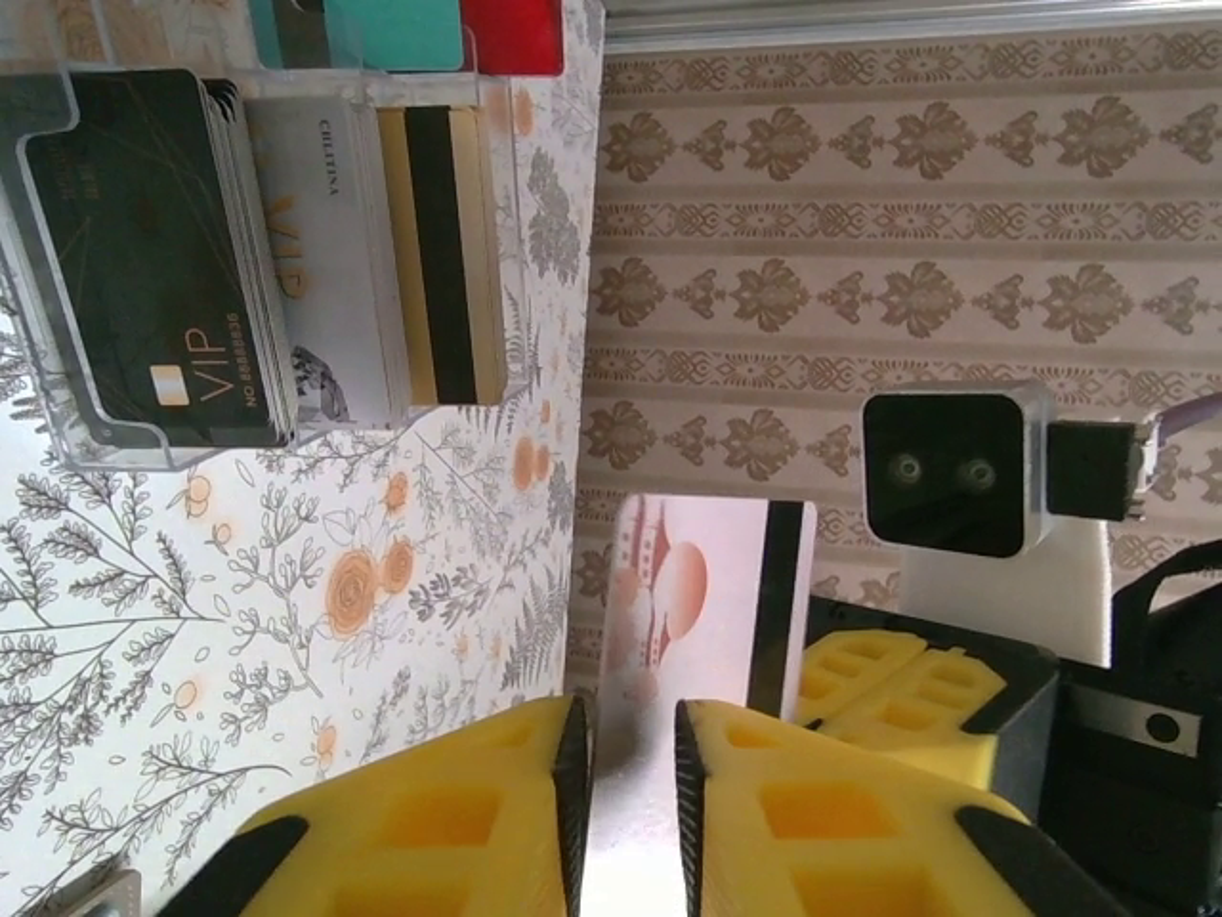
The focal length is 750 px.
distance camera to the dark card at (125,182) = 176mm
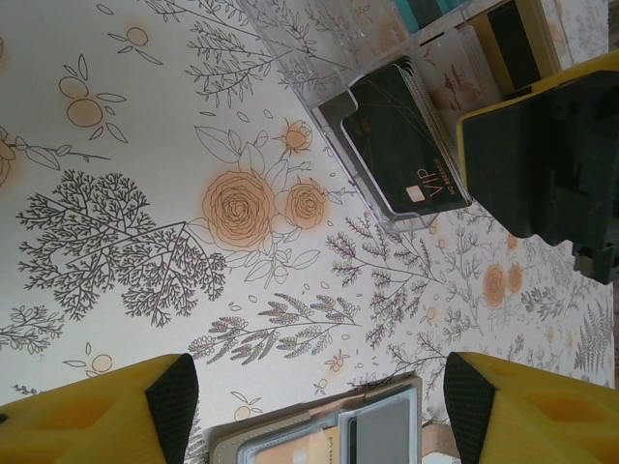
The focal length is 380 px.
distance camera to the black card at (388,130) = 206mm
